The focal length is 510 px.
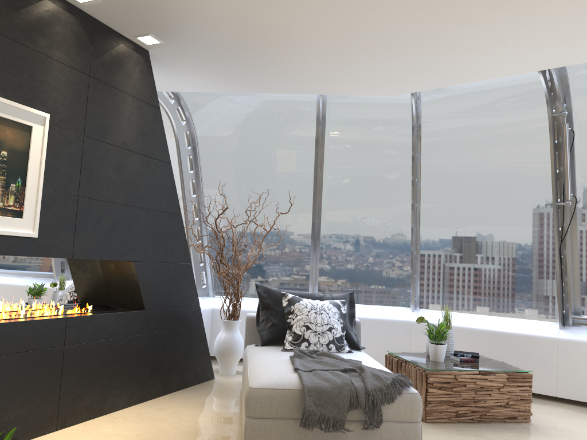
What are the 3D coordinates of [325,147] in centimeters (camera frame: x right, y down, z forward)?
(39, -88, 620)

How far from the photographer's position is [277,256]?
6535 mm

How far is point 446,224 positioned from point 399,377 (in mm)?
3027

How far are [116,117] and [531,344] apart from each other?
4.48 metres

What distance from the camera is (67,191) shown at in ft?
11.4

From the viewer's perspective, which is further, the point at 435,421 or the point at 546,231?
the point at 546,231

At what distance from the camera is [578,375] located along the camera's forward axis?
16.1 ft

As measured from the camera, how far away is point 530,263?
5.57 metres

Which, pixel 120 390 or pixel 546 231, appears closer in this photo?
pixel 120 390

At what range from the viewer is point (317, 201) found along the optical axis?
19.8 feet

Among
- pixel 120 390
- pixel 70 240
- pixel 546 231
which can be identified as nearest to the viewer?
pixel 70 240

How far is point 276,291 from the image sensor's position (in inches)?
194

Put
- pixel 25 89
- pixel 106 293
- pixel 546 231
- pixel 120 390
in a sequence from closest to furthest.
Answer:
pixel 25 89 < pixel 120 390 < pixel 106 293 < pixel 546 231

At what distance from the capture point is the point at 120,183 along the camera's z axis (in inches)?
155

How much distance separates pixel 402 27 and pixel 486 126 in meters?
2.43

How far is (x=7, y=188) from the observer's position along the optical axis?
3057mm

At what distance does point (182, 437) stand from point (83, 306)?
1248 mm

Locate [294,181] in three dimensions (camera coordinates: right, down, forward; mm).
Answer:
(18, -474, 6322)

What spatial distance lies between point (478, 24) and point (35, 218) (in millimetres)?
3200

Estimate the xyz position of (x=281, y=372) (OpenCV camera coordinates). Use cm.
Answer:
(-9, 106, 353)

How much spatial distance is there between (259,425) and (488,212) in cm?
377

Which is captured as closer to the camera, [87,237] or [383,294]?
[87,237]

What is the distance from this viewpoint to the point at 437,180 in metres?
6.02
